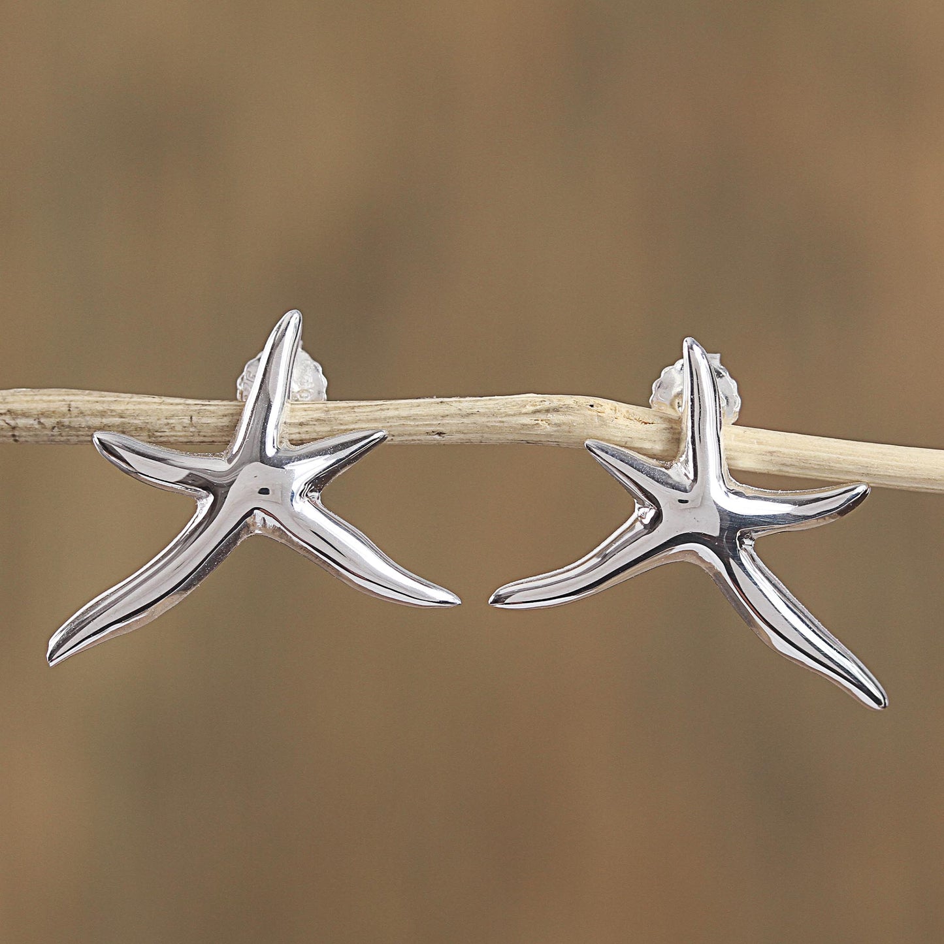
> What's the grasp width for the starfish arm located at 349,554? Answer in a sentence.
The starfish arm located at 349,554 is approximately 0.3cm in width.
> What's the overall length of the starfish arm located at 349,554? Answer in a sentence.
Along its longest axis, the starfish arm located at 349,554 measures 1.4cm.
> How far off is the starfish arm located at 349,554 from whoever took this picture? Answer in a sentence.
The range from the camera to the starfish arm located at 349,554 is 9.7cm.
